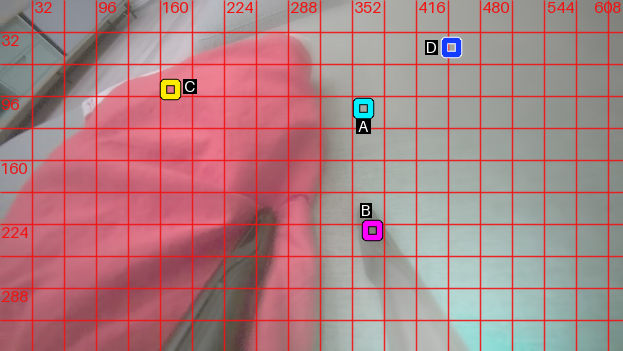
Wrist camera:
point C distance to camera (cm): 11.2
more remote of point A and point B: point A
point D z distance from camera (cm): 13.6
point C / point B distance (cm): 11.2
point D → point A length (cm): 6.6
